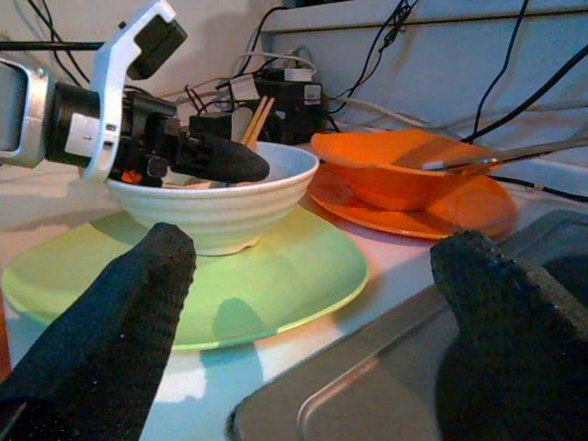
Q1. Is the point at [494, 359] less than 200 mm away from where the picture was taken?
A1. yes

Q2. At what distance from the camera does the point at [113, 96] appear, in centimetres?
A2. about 21.1 cm

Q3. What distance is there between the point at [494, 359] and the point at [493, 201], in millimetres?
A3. about 342 mm

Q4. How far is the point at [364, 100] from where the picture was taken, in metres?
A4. about 0.624 m

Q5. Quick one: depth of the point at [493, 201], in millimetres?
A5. about 372 mm

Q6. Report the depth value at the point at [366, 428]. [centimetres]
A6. about 15.3 cm

